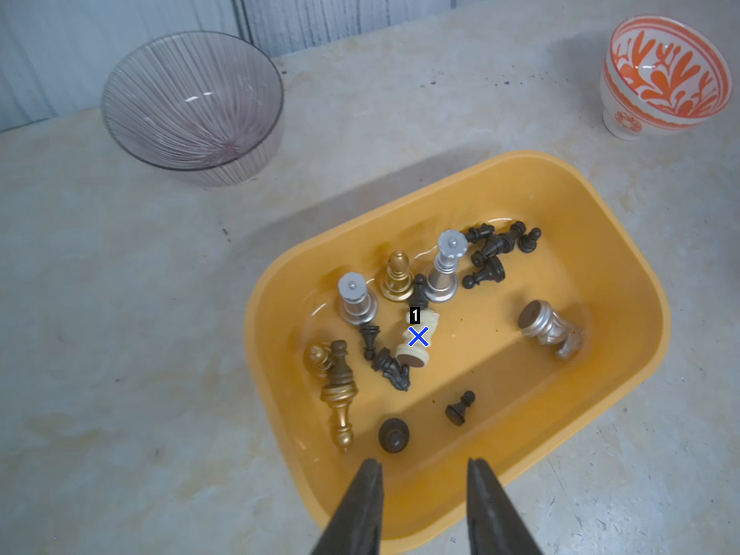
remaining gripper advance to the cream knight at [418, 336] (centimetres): 12
